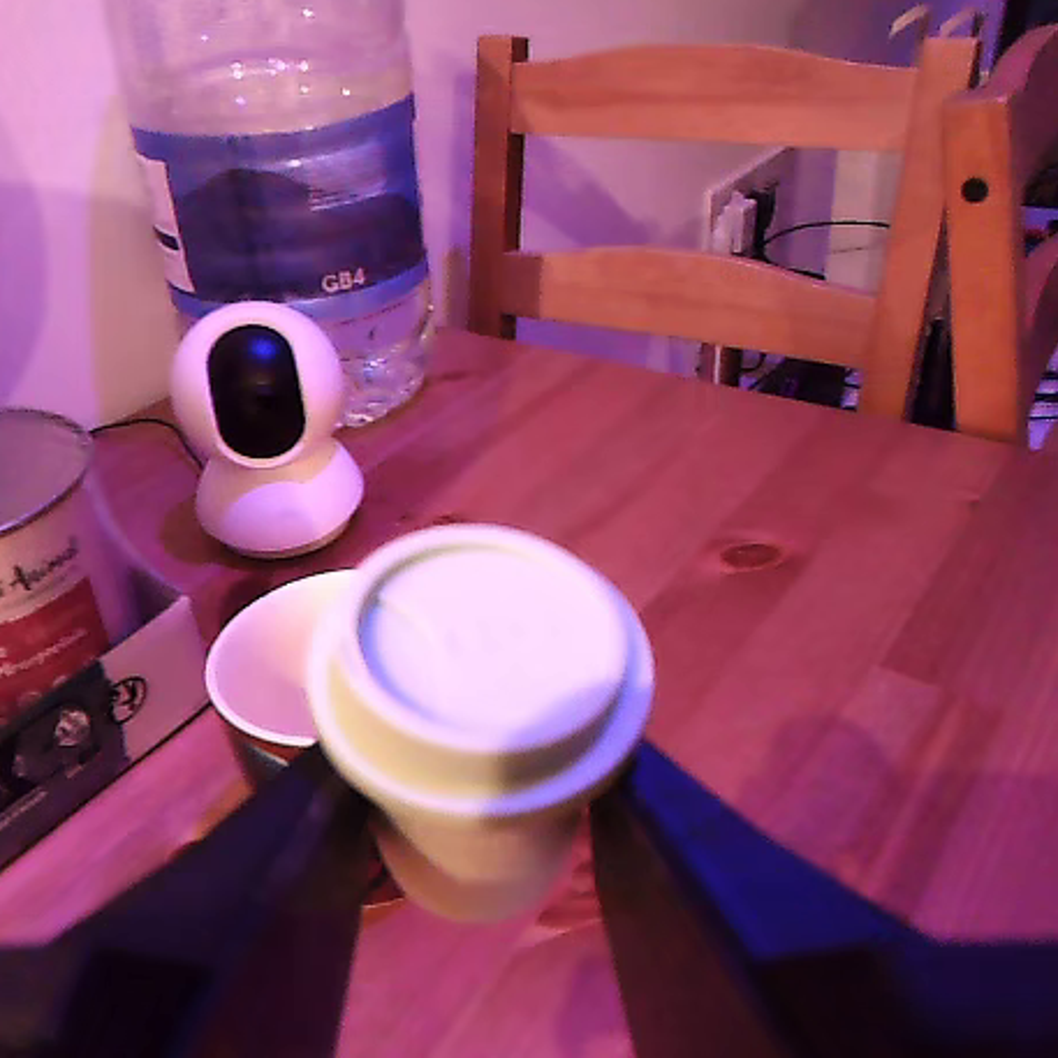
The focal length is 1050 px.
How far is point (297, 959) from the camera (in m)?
0.097
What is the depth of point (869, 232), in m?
1.340
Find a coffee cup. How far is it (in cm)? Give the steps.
Position in the image: (478, 665)
Edge pixels: (380, 851), (556, 547)
Size in the image = √((556 − 380)² + (851 − 547)²) = 351 px
True size ≈ 3.9 cm
Depth = focal length × true size ÷ size in the image = 1050 × 3.9 ÷ 351 = 11.7 cm
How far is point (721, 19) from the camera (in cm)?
107.4
